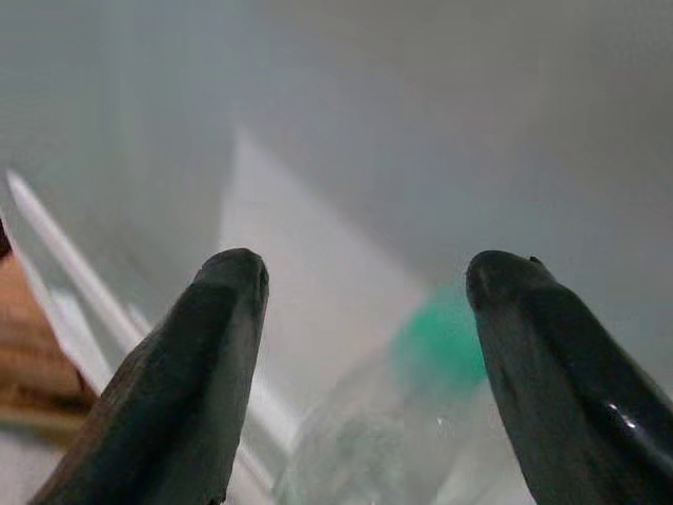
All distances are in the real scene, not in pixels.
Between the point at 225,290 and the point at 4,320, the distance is 46.2 cm.
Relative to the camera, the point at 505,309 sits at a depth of 7.8 cm.
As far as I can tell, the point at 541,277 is 8.0 cm from the camera.
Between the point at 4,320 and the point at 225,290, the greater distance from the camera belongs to the point at 4,320.
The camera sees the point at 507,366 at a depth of 7.7 cm.
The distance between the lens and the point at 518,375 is 7.3 cm.
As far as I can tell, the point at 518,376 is 7.3 cm from the camera.
